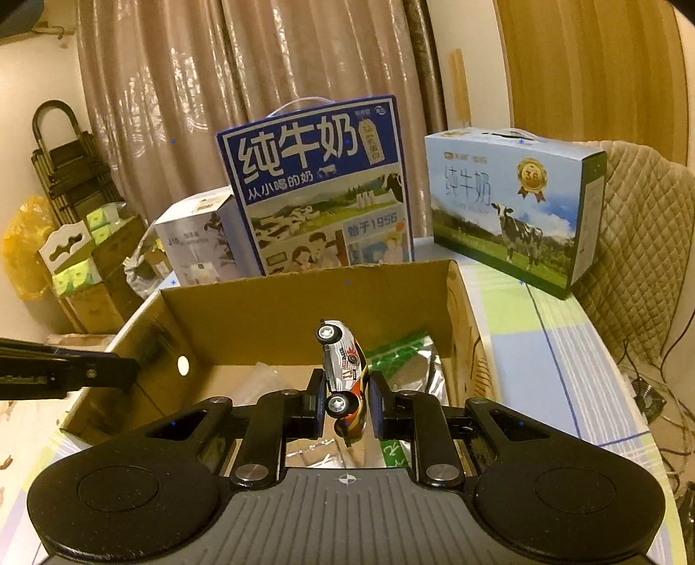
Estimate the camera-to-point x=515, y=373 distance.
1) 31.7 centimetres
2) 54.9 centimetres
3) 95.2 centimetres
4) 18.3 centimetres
1
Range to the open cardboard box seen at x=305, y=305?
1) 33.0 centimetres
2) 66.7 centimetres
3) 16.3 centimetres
1
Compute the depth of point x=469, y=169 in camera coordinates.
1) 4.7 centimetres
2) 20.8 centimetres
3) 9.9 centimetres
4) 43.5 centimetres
4
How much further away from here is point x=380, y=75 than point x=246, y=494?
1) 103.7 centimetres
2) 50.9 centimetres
1
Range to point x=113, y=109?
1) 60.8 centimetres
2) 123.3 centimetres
2
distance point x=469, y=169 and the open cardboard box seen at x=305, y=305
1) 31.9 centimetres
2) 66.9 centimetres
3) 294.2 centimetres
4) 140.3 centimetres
1
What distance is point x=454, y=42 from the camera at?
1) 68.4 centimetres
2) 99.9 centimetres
1
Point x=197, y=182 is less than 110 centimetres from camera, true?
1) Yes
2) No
2
